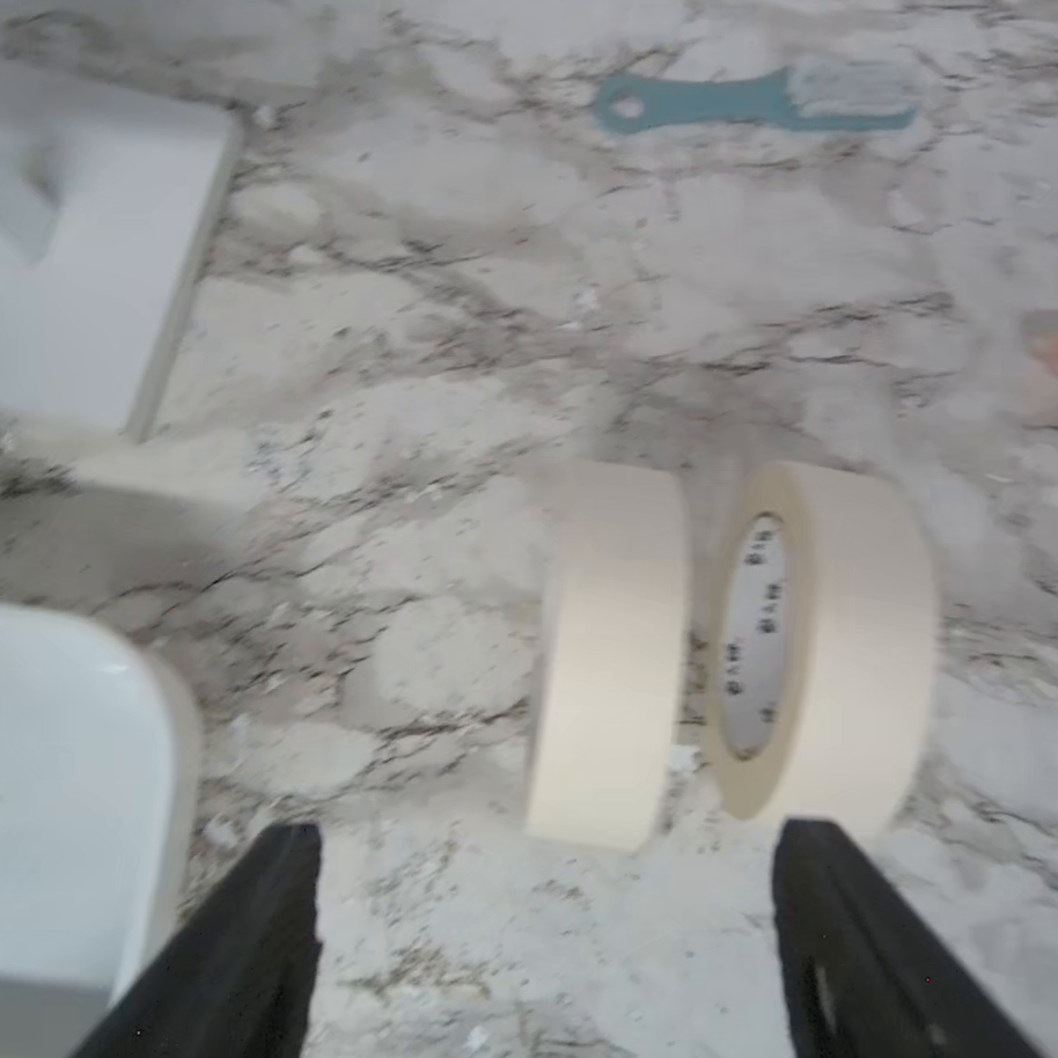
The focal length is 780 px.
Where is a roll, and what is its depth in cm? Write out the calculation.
Location: (610, 629)
Edge pixels: (539, 650), (684, 662)
Size in the image = √((684 - 539)² + (662 - 650)²) = 145 px
True size ≈ 4.0 cm
Depth = focal length × true size / size in the image = 780 × 4.0 / 145 = 21.5 cm
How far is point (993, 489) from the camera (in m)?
0.35
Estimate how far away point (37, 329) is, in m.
0.33
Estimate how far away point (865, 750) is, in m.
0.21
